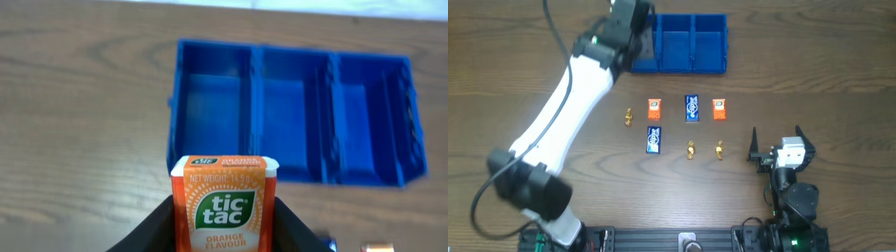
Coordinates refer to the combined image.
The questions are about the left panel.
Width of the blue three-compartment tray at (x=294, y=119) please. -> around 17.1 centimetres
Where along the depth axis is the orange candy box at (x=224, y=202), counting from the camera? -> around 7.5 centimetres
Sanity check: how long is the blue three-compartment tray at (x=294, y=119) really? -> around 29.8 centimetres
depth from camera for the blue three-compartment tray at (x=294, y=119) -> around 34.8 centimetres
